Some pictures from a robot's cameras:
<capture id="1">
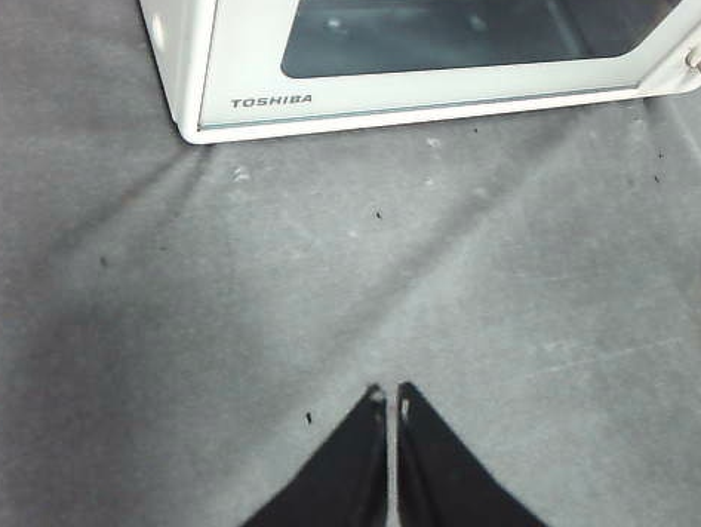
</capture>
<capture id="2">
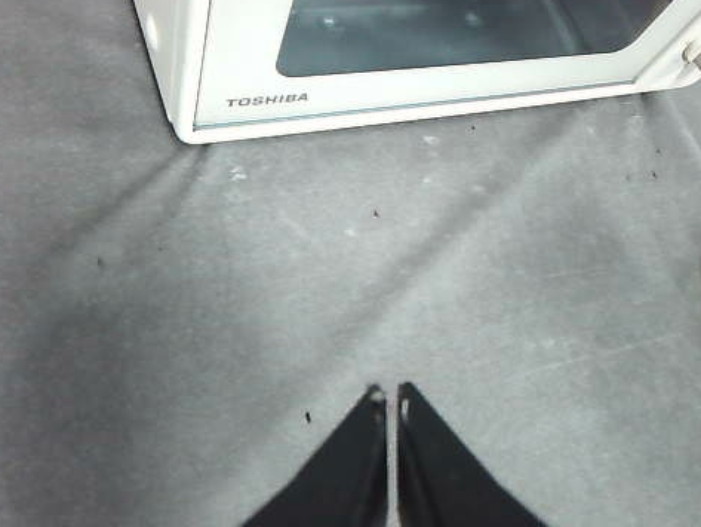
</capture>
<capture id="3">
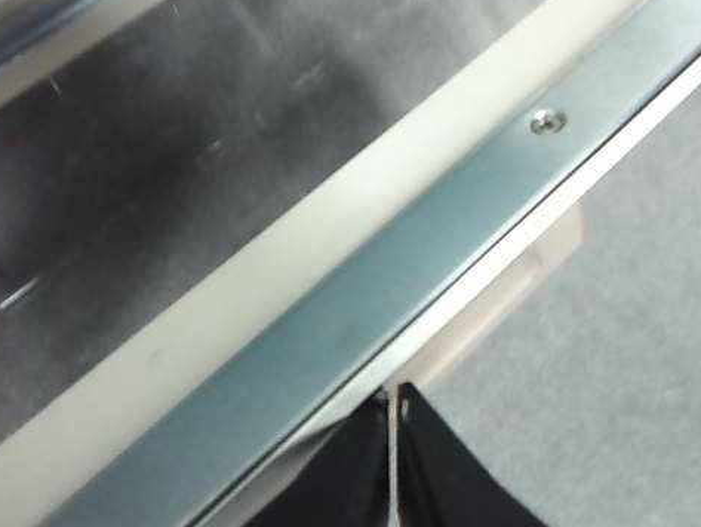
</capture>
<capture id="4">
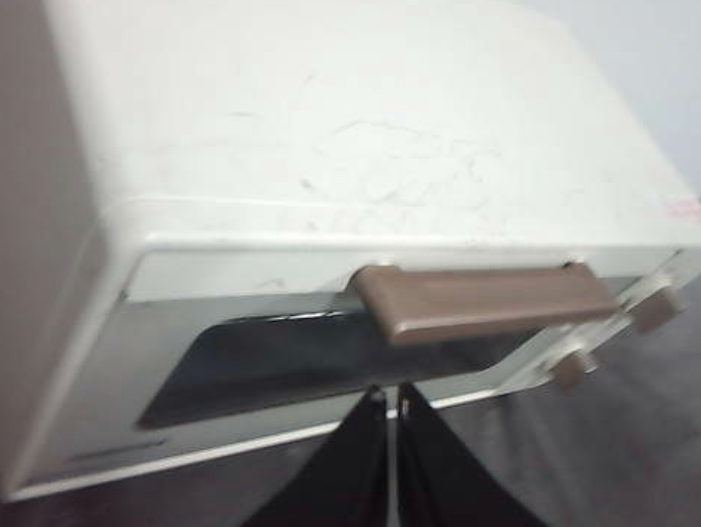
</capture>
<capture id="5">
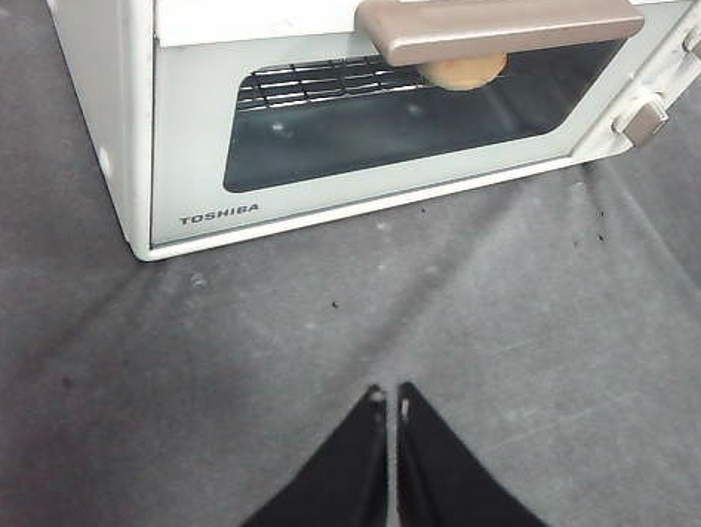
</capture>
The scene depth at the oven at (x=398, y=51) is 25 cm.
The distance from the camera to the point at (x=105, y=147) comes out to 34 cm.
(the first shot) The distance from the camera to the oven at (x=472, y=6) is 45 cm.
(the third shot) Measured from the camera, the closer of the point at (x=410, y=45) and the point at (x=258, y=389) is the point at (x=258, y=389).
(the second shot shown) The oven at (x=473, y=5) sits 45 cm from the camera.
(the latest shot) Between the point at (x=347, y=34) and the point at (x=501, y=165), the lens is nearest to the point at (x=347, y=34).
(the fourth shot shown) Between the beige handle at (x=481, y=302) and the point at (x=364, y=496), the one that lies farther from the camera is the beige handle at (x=481, y=302).
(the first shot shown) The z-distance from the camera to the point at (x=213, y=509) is 30 cm.
